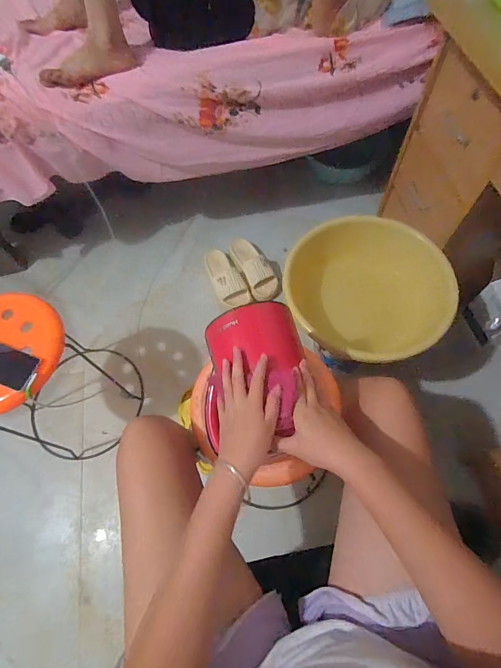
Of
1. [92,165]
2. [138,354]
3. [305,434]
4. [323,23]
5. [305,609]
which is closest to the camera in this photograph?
[305,434]

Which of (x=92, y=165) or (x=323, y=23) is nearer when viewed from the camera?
(x=323, y=23)

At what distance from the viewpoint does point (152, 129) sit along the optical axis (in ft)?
3.185

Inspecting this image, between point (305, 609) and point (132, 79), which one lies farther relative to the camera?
point (132, 79)

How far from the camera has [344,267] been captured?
0.948m

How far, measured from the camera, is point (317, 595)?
0.507m

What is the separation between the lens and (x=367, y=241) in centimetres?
89.4

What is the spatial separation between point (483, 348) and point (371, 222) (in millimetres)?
546

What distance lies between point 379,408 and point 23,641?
1.055 metres

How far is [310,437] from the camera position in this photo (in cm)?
45.7

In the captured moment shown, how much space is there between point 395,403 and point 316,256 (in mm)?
516

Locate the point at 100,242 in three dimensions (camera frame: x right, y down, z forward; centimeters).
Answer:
(-58.8, -35.8, 138.8)

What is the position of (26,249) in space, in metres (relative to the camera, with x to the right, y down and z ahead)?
(-0.841, -0.318, 1.334)

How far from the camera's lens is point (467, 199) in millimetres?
767

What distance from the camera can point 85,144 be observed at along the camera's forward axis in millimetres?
978

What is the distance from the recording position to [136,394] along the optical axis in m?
1.103

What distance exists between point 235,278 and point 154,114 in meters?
0.509

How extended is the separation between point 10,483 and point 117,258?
2.636 feet

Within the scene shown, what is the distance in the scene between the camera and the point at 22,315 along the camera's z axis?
78.2 centimetres

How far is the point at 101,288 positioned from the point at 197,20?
2.784 feet

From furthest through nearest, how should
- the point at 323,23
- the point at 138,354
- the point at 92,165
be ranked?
1. the point at 138,354
2. the point at 92,165
3. the point at 323,23

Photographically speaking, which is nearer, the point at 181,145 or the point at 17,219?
the point at 181,145

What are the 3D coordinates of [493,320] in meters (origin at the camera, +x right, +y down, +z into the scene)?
(0.687, -0.040, 1.004)
